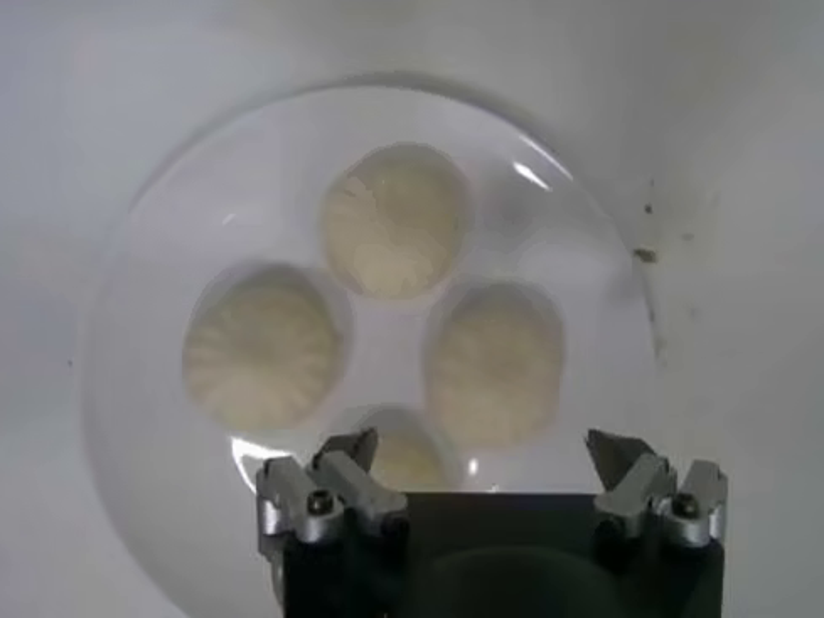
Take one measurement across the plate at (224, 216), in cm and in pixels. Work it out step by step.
Physical size ≈ 30.4 cm
Opposite edges: (85, 429), (612, 227)
Size in pixels = sqrt((612 - 85)^2 + (429 - 227)^2) = 564 px
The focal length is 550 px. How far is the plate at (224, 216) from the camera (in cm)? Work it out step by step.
Distance from the camera = focal length * physical size / size in pixels = 550 * 30.4 / 564 = 29.6 cm
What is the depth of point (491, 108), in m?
0.315
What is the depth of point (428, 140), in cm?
30.3
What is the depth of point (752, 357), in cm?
32.8
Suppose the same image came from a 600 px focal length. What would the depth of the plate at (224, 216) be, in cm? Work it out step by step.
Distance from the camera = focal length * physical size / size in pixels = 600 * 30.4 / 564 = 32.3 cm
